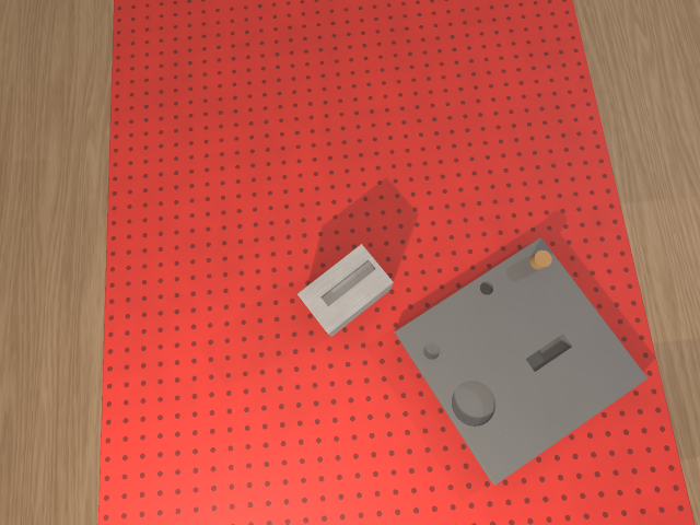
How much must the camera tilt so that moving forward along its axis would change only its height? 12°.
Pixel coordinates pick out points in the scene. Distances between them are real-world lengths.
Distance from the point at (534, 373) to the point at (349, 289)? 22 centimeters.
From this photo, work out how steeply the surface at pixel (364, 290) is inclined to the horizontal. 0°.
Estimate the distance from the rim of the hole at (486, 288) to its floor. 1 centimeter.
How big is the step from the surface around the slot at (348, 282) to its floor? 1 centimeter.
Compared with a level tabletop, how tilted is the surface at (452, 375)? 0°.
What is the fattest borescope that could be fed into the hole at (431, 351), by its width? 2 centimeters.
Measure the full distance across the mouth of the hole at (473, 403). 5 centimeters.
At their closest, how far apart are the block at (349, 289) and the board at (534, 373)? 4 centimeters.
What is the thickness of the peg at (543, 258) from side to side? 2 centimeters.
